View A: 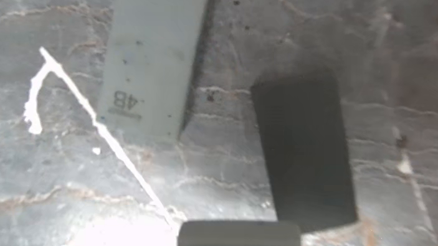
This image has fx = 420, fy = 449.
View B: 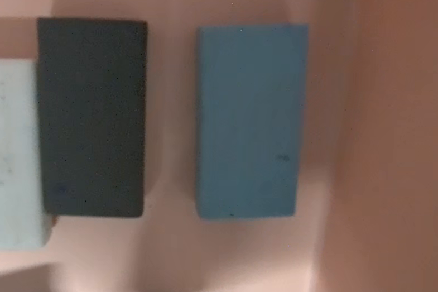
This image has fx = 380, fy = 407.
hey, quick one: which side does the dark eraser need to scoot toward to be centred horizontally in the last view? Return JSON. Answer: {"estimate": "right"}
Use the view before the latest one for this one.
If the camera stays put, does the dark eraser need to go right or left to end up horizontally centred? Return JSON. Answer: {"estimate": "left"}
